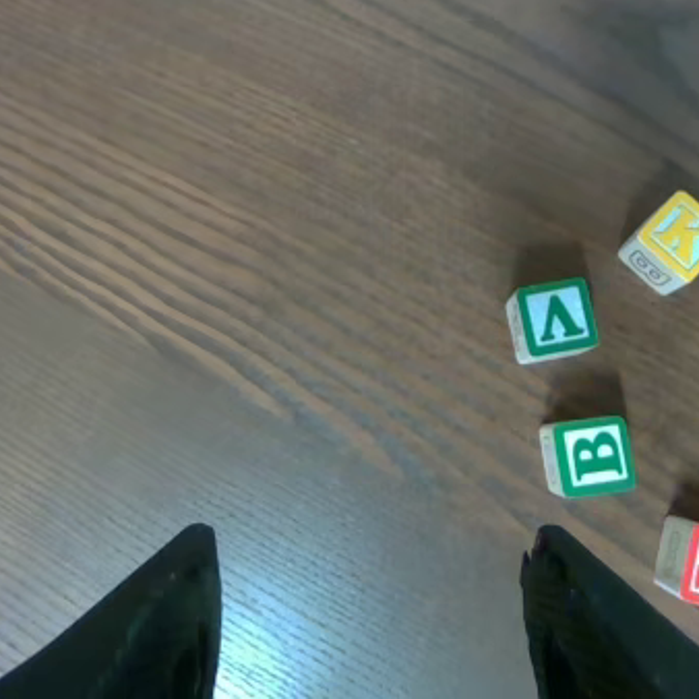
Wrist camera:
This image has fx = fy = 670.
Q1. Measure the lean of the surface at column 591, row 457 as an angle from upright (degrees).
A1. 89 degrees

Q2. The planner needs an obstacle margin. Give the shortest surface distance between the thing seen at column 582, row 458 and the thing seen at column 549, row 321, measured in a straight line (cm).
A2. 3 cm

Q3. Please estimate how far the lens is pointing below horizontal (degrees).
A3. 81 degrees

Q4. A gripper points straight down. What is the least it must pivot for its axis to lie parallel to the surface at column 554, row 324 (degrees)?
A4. 89 degrees

